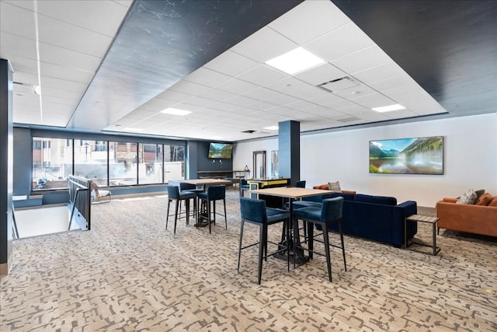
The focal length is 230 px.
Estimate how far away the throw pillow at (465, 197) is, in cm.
441.4
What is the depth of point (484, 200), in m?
4.297
